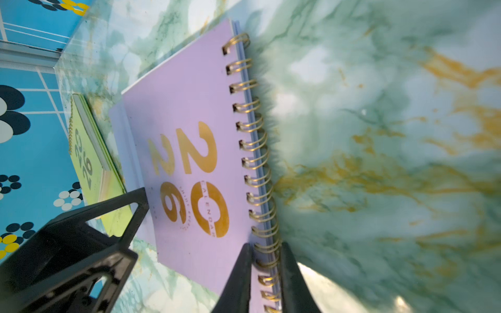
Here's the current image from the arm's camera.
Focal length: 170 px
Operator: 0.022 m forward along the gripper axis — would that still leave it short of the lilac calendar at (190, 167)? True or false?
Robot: true
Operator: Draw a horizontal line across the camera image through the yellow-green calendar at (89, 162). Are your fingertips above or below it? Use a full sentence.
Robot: In the camera image, the fingertips are below the yellow-green calendar at (89, 162).
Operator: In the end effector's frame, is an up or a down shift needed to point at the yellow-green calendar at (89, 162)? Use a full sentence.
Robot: In gripper coordinates, the vertical direction toward the yellow-green calendar at (89, 162) is down.
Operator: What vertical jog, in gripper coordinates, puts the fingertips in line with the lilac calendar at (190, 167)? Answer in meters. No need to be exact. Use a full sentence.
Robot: For the arm to point straight at the lilac calendar at (190, 167), its up/down shift in the end effector's frame is 0.03 m up.
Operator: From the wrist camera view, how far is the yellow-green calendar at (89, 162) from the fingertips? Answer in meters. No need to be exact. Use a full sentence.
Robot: Measured from the fingertips, the yellow-green calendar at (89, 162) is 0.33 m away.
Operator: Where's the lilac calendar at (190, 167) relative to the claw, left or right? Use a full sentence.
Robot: From the hand's current position, the lilac calendar at (190, 167) is to the left.
